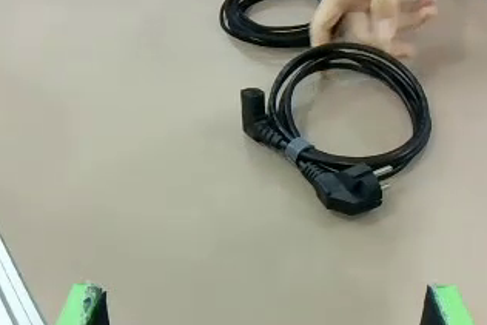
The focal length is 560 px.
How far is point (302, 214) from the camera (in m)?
0.425
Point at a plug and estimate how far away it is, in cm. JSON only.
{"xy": [352, 191], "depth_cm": 40.7}
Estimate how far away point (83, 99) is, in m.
0.545
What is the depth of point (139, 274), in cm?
40.4
